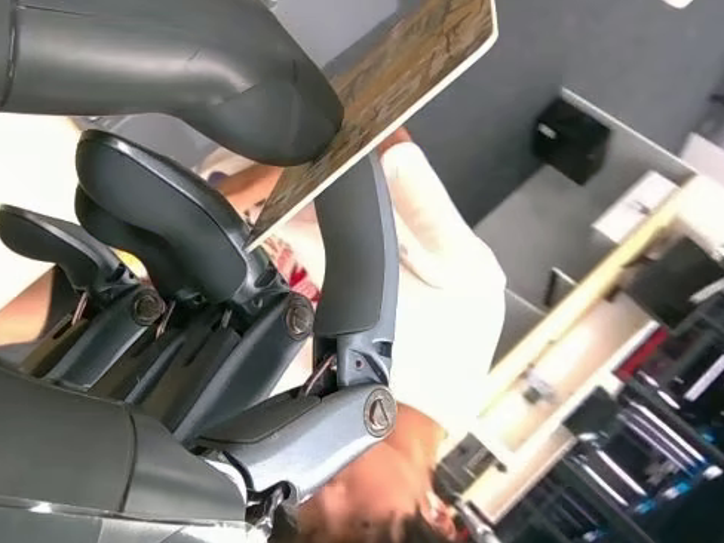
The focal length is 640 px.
Question: Which is nearer to the camera, would you say: point <433, 353> or point <641, 150>? Tell me briefly.
Answer: Point <433, 353> is the nearer one.

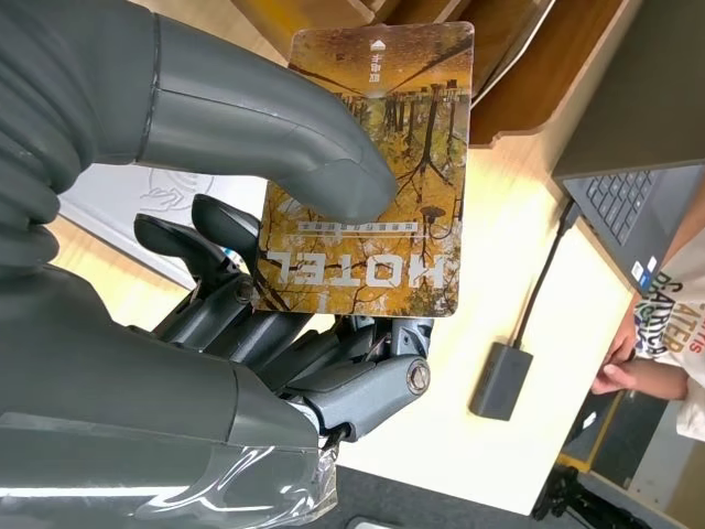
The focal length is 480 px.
Question: Which is nearer to the camera, would you say: point <546, 504> or point <127, 293>? Tell me briefly.
Answer: Point <127, 293> is the nearer one.

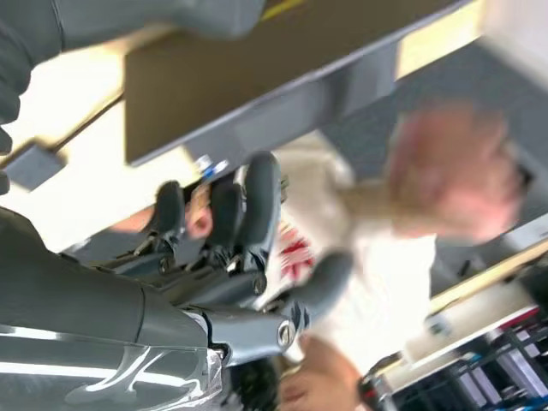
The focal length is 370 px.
Question: Which is nearer to the camera, would you say: point <96, 133> or point <268, 49>? Tell me briefly.
Answer: Point <268, 49> is the nearer one.

